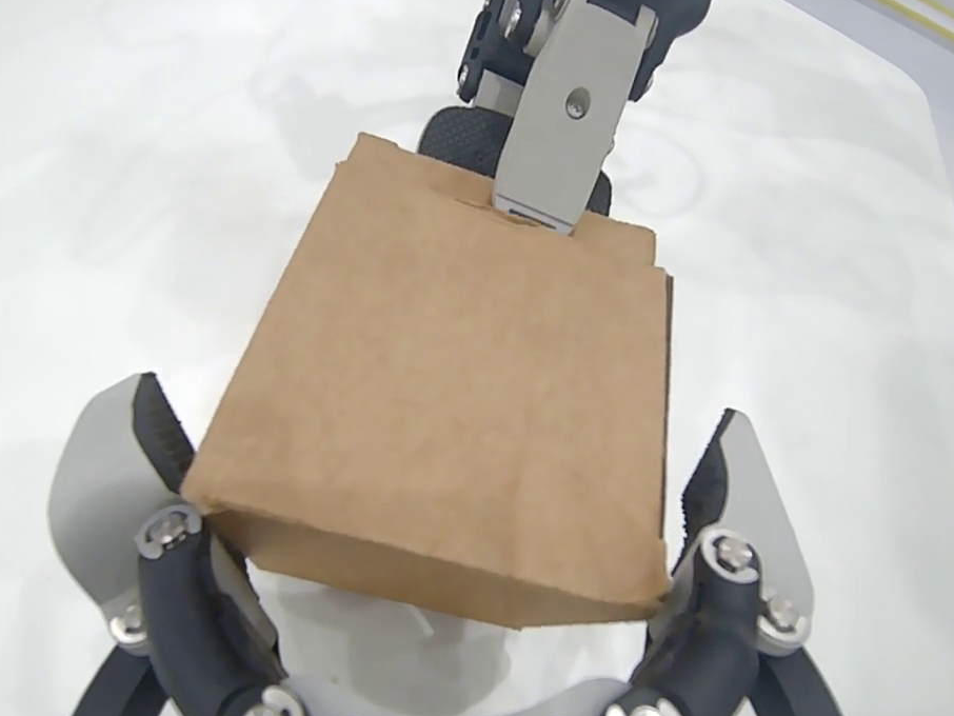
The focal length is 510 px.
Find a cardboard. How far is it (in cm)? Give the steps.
Location: (441, 416)
Opposite edges: (255, 331), (663, 469)
Size in the image = √((663 − 255)² + (469 − 331)²) = 431 px
True size ≈ 8.1 cm
Distance from the camera = focal length × true size ÷ size in the image = 510 × 8.1 ÷ 431 = 9.6 cm
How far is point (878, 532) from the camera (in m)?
0.20
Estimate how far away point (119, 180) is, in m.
0.19
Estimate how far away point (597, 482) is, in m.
0.09
